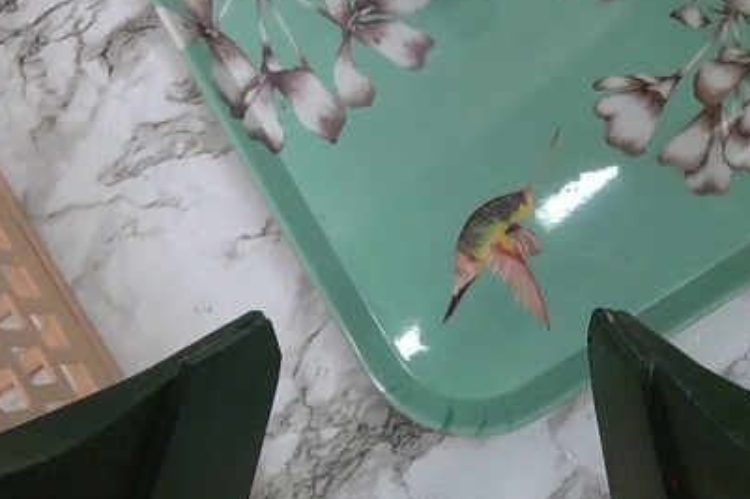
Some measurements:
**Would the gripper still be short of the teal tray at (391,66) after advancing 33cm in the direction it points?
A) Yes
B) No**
B

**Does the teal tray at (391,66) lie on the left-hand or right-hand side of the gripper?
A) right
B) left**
B

